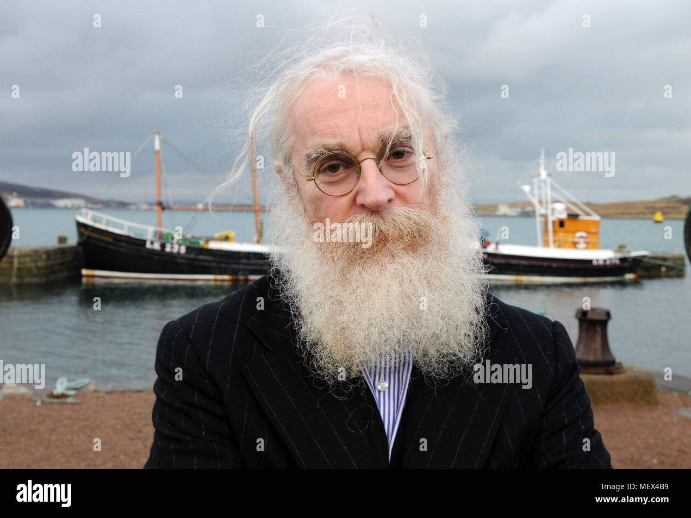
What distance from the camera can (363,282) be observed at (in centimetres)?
234

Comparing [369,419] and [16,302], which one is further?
[16,302]

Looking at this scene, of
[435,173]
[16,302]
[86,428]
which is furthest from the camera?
[16,302]

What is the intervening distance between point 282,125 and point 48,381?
31.7 ft

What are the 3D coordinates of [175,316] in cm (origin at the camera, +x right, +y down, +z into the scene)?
(-825, 277, 2899)

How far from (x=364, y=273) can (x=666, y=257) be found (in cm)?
6057

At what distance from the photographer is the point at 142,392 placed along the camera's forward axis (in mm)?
9172

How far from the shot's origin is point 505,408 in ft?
6.72

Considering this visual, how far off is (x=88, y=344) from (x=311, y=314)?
20.1 m

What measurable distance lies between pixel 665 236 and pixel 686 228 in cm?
775

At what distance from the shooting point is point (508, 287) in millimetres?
41619

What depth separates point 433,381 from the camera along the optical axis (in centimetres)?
220

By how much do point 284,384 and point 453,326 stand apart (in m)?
0.72

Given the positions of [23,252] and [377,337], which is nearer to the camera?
[377,337]

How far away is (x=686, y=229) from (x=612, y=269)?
47946mm

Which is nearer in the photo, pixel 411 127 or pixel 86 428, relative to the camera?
pixel 411 127

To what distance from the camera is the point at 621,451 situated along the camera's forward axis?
22.9 ft

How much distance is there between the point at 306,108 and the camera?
2255mm

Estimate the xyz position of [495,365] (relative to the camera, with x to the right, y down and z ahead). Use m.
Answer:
(0.55, 0.39, 2.21)

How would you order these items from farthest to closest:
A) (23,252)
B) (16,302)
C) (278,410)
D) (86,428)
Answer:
(23,252) → (16,302) → (86,428) → (278,410)

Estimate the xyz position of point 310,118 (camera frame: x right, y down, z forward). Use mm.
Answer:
(-130, -524, 2236)

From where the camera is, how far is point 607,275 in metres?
45.3

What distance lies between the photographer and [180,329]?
2.15m
